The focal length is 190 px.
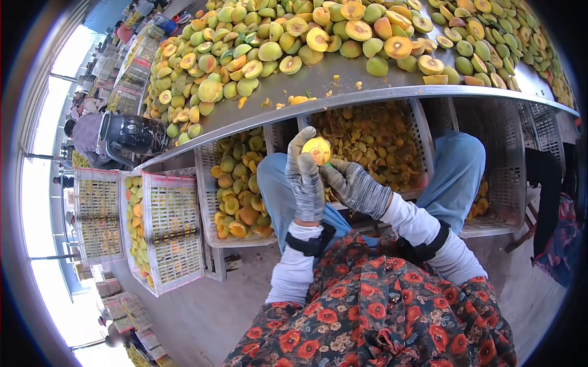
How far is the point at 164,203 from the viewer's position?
0.625 metres

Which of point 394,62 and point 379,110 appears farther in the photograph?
point 379,110

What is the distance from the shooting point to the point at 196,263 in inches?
29.22

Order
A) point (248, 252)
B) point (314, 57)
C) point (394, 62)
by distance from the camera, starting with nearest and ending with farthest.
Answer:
point (394, 62), point (314, 57), point (248, 252)

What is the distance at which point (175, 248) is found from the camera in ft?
2.094

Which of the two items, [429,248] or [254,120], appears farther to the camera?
[254,120]

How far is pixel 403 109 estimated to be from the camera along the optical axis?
51.6cm

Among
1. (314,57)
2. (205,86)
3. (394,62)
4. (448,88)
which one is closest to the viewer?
(448,88)

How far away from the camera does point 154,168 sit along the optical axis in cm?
119.4

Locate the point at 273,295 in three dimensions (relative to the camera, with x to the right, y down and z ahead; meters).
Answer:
(-0.042, 0.213, 0.298)

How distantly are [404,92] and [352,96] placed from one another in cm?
10.3

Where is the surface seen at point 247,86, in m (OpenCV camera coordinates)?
(-0.126, -0.242, 0.431)

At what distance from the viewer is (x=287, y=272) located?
0.974 ft

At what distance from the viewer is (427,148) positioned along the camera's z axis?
401 mm

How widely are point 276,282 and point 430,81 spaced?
19.40 inches

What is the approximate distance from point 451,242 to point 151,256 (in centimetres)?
87.7

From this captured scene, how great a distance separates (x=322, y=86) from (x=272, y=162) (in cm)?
21.2

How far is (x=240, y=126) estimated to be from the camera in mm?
390

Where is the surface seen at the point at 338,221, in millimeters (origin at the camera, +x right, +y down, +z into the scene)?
(98, 97, 429)

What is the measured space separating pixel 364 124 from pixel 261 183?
1.153 ft

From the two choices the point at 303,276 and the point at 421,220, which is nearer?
the point at 421,220

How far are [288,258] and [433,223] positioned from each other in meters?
0.246

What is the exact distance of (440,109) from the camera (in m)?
0.486
